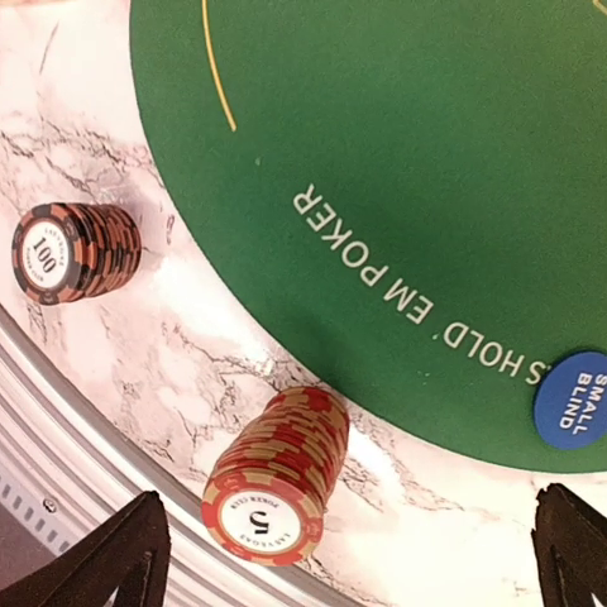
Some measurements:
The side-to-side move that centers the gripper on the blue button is 4.1 inches right.
